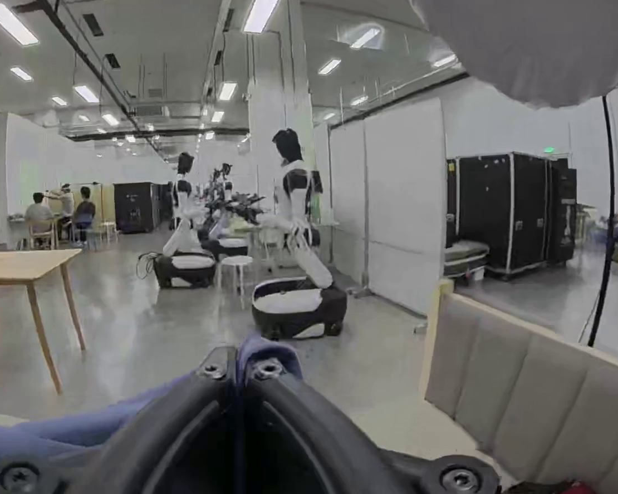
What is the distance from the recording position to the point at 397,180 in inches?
106.30

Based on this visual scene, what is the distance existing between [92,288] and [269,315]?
8.345 ft

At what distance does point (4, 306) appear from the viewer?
2323 millimetres

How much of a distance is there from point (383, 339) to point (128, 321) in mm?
2141

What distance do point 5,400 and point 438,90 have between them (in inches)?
371.27

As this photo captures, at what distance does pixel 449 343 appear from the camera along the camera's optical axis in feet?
2.729

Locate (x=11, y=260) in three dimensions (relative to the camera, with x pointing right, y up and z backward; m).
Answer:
(-1.796, -0.134, -1.337)

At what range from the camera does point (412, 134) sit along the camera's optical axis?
2437mm

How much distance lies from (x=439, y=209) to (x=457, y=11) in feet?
5.658

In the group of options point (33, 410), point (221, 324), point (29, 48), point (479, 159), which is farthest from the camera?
point (29, 48)

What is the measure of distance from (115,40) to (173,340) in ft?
24.394

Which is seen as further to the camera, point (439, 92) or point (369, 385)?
point (439, 92)

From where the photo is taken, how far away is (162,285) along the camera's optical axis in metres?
3.289

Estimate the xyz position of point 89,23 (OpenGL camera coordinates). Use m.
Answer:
(-4.513, 4.865, -4.445)

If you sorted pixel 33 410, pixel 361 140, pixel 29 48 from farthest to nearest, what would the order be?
1. pixel 29 48
2. pixel 361 140
3. pixel 33 410

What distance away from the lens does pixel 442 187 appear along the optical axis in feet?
7.374

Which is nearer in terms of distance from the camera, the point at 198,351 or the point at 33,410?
the point at 33,410

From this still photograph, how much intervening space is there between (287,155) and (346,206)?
143.5 cm

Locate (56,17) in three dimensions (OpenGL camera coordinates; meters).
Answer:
(-3.148, 3.010, -2.402)

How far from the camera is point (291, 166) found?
2178 millimetres

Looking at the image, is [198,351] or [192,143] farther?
[192,143]

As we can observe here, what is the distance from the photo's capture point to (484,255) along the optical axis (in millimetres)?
3517

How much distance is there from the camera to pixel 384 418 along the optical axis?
844 mm
